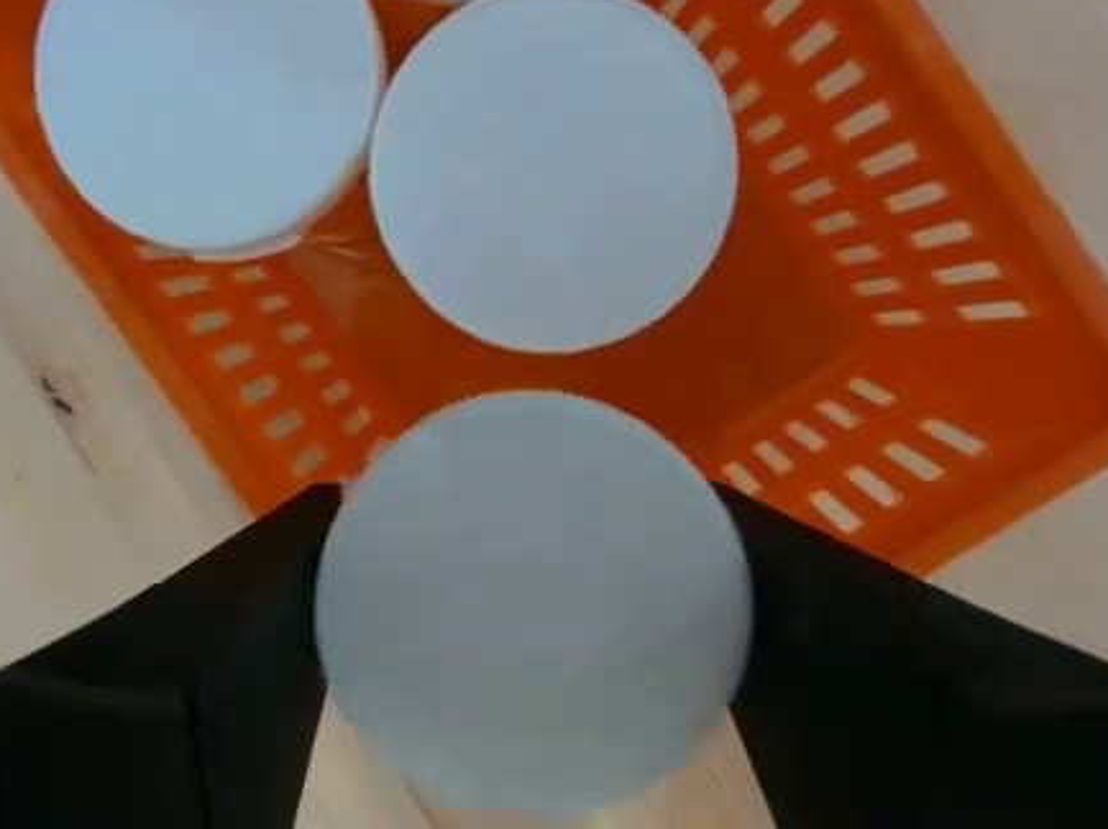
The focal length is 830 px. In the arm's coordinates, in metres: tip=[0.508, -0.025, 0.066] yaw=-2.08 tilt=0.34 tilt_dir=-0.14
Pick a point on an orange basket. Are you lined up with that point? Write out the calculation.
Orange basket: at (896, 372)
Going straight down, the gripper lands at: (523, 522)
Gap right in the picture: about 0.065 m
Gap up in the picture: about 0.018 m
Picture right, in the arm's axes = (cos(yaw), sin(yaw)) = (cos(-2.08), sin(-2.08)) = (-0.487, -0.873)
Picture up, in the arm's axes = (-sin(yaw), cos(yaw)) = (0.873, -0.487)
Move = gap right * picture right + gap up * picture up = 0.065 * (-0.487, -0.873) + 0.018 * (0.873, -0.487) = (-0.016, -0.066) m
Goal = tip + move = (0.508, -0.025) + (-0.016, -0.066) = (0.492, -0.091) m
Distance to move = sqrt((-0.016)^2 + (-0.066)^2) = 0.068 m
Lined up (within 0.02 m)? 0.068 >= 0.02, so no
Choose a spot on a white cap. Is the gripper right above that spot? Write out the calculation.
White cap: at (211, 44)
Going straight down, the gripper lands at: (523, 522)
Gap right in the picture: about -0.039 m
Gap up in the picture: about 0.061 m
Picture right, in the arm's axes = (cos(yaw), sin(yaw)) = (cos(-2.08), sin(-2.08)) = (-0.487, -0.873)
Picture up, in the arm's axes = (-sin(yaw), cos(yaw)) = (0.873, -0.487)
Move = gap right * picture right + gap up * picture up = -0.039 * (-0.487, -0.873) + 0.061 * (0.873, -0.487) = (0.072, 0.004) m
Goal = tip + move = (0.508, -0.025) + (0.072, 0.004) = (0.580, -0.021) m
Distance to move = sqrt(0.072^2 + 0.004^2) = 0.072 m
Lined up (within 0.02 m)? 0.072 >= 0.02, so no
